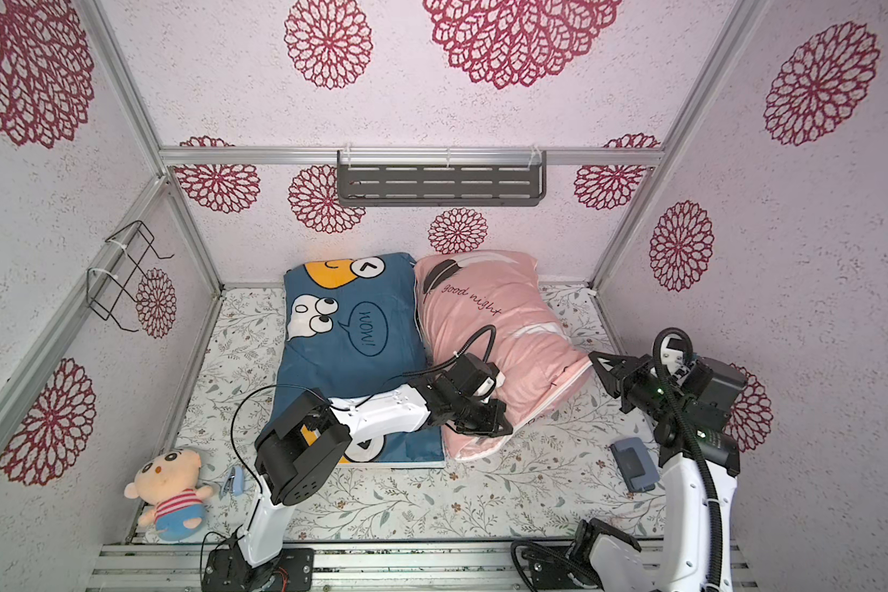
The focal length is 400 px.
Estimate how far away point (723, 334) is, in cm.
82.2
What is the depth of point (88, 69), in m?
0.750
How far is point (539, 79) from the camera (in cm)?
83.7
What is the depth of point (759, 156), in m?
0.733
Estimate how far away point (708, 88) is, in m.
0.823
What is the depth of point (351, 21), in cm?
75.7
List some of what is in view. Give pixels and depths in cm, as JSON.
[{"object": "plush doll toy", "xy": [168, 481], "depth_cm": 78.0}]
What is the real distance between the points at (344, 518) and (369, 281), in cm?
60.3
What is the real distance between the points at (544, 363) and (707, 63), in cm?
68.8
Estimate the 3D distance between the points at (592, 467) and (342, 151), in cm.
90.8
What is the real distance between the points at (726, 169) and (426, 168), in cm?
61.2
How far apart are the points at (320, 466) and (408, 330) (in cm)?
56.9
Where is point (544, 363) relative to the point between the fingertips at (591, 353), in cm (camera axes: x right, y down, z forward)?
-6.5, 2.5, 5.8
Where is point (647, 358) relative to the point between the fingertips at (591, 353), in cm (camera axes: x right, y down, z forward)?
3.7, 0.0, -10.3
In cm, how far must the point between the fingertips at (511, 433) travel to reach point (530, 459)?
12.5
